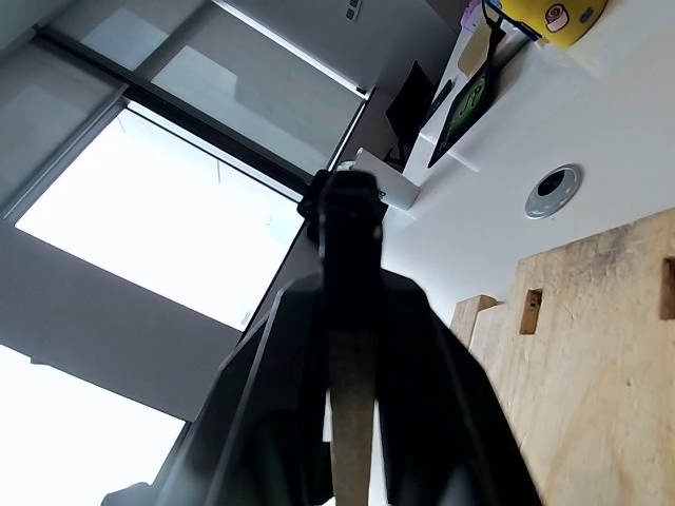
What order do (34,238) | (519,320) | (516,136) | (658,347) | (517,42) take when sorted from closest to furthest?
(658,347) → (519,320) → (516,136) → (517,42) → (34,238)

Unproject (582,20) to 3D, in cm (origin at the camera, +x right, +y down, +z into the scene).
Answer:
(29.8, -30.9, 39.3)

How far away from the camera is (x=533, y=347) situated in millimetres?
212

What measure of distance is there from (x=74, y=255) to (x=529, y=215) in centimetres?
186.9

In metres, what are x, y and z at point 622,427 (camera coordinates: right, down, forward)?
(0.126, 0.073, 0.144)

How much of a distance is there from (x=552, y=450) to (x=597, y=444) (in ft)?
0.080

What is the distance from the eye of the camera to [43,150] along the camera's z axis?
64.33 inches

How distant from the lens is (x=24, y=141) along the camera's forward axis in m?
1.608

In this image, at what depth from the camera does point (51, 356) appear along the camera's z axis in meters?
1.400

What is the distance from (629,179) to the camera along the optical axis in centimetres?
23.6

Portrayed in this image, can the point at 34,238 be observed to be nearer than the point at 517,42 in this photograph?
No

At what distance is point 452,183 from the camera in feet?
1.874

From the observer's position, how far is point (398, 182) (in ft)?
2.419

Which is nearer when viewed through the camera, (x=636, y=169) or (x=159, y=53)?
(x=636, y=169)

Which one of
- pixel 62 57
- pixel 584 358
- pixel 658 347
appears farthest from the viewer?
pixel 62 57

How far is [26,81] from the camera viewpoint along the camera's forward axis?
165.9 cm

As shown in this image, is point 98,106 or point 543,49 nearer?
point 543,49

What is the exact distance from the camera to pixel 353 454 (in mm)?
92

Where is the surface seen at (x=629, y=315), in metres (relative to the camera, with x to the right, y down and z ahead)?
(0.147, 0.025, 0.166)

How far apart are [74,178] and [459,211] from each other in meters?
2.077

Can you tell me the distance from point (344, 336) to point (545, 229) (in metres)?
0.290

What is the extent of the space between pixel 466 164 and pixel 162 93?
2039mm

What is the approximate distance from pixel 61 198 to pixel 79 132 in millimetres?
370
